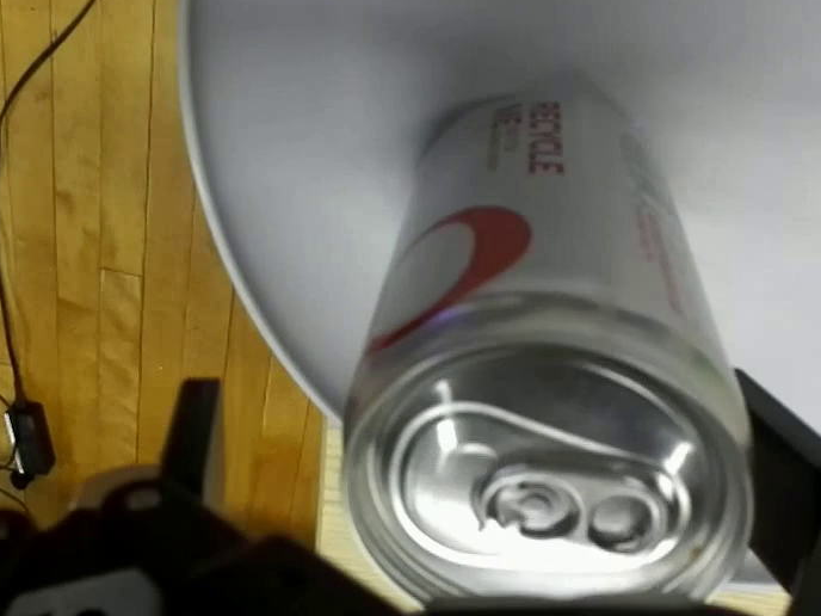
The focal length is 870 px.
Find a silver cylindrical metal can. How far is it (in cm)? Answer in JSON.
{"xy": [549, 482], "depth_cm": 11.9}
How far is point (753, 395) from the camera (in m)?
0.144
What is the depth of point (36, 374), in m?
1.328
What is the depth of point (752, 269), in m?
0.203
